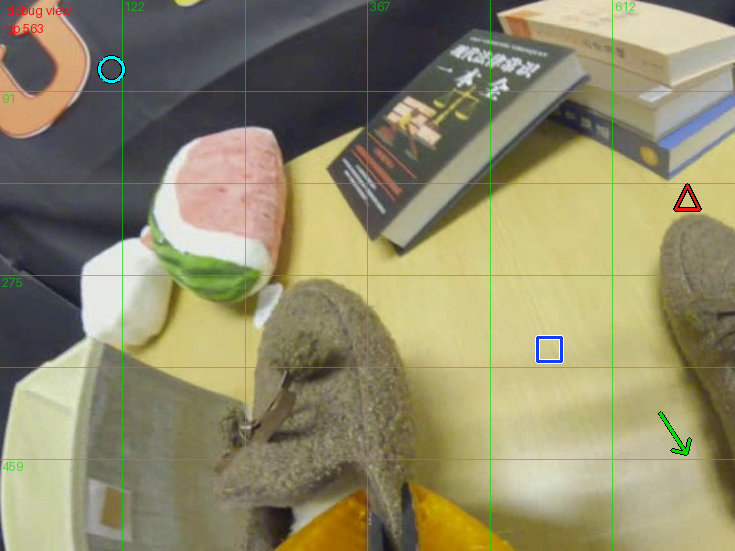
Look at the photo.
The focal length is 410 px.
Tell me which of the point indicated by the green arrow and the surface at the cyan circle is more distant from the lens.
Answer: the surface at the cyan circle
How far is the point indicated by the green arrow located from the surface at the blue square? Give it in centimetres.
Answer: 12.3 centimeters
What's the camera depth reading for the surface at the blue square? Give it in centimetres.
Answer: 24.8 centimeters
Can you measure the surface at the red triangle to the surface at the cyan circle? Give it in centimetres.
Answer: 84.0 centimeters
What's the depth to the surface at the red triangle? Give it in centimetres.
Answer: 26.5 centimeters
